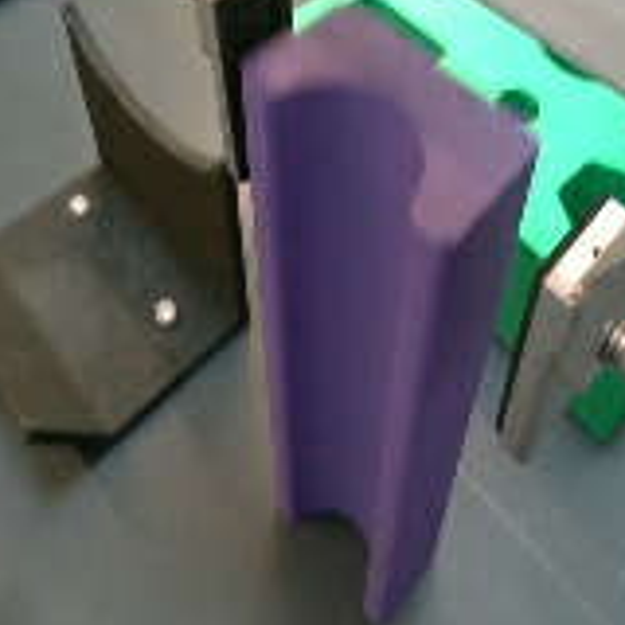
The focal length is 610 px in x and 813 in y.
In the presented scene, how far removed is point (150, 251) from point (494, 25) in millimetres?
207

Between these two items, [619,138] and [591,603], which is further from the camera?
[619,138]

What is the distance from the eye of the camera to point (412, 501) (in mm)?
172

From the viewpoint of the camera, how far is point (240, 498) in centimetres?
25.1

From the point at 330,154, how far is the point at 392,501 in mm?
73

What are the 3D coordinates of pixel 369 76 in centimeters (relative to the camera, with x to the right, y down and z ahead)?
(1.3, -3.9, 13.7)

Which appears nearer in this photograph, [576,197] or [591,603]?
[591,603]

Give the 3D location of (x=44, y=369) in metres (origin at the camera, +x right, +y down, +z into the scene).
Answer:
(-0.114, 0.018, 0.266)

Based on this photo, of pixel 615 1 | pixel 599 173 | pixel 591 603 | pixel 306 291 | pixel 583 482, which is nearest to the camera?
pixel 615 1

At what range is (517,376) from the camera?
12.5 centimetres

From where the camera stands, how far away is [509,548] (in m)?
0.238

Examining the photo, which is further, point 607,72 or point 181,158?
point 181,158

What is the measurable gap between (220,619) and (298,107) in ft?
0.499

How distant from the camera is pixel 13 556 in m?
0.240

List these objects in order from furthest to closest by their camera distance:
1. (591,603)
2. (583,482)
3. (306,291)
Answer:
(583,482), (591,603), (306,291)

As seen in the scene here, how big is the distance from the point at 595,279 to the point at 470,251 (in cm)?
2.6

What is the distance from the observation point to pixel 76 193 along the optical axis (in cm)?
33.4

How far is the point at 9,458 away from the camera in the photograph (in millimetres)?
262

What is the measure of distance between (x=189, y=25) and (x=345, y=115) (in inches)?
12.82

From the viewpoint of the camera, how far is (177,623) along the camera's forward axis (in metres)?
0.225

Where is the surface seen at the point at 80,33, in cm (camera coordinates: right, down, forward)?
(-10.8, -9.7, 30.0)

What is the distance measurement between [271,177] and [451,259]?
0.167ft

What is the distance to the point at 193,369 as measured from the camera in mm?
281
